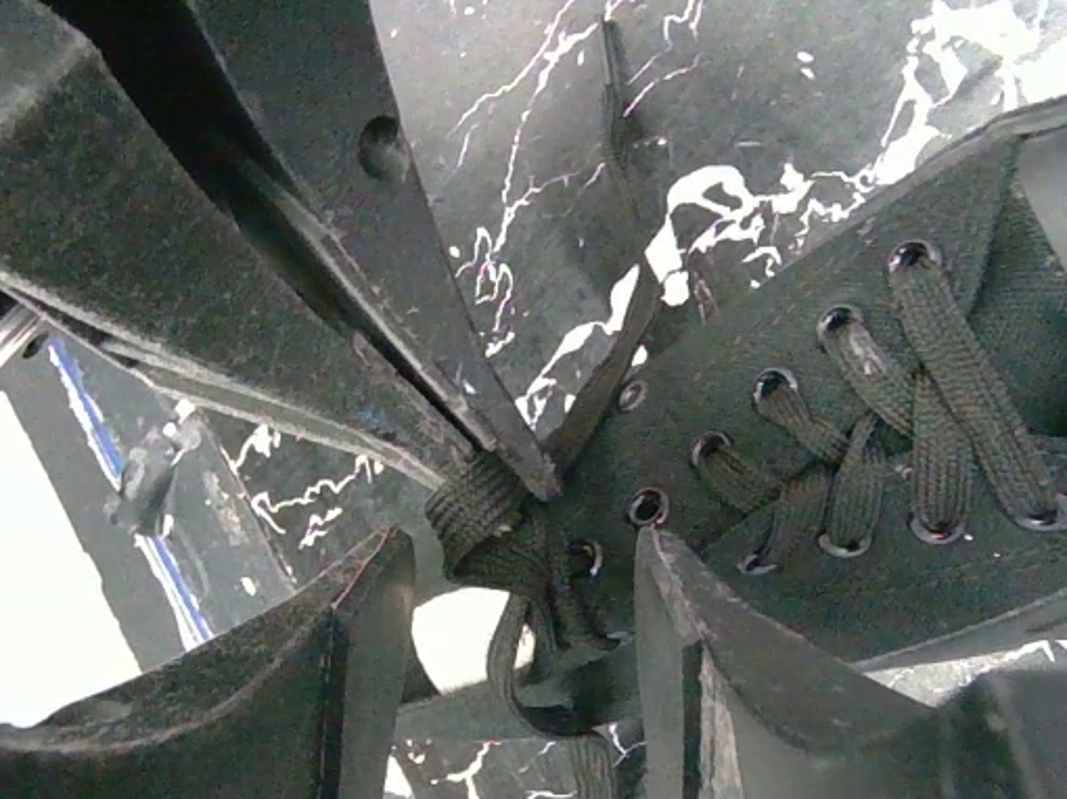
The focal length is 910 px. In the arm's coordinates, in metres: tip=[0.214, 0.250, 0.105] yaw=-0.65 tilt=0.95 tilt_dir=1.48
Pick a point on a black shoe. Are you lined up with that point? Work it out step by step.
Black shoe: pixel (1061, 387)
Spot straight below the gripper: (747, 478)
Error right in the picture ≈ 0.072 m
Error up in the picture ≈ 0.026 m
Picture right, in the arm's axes = (cos(yaw), sin(yaw)) = (cos(-0.65), sin(-0.65)) = (0.796, -0.605)
Picture up, in the arm's axes = (-sin(yaw), cos(yaw)) = (0.605, 0.796)
Move = error right × picture right + error up × picture up = 0.072 × (0.796, -0.605) + 0.026 × (0.605, 0.796) = (0.073, -0.023) m
New position = tip + move = (0.214, 0.250) + (0.073, -0.023) = (0.287, 0.227) m
Distance to move = √(0.073² + (-0.023)²) = 0.077 m
Lined up (within 0.02 m)? 0.077 ≥ 0.02, so no
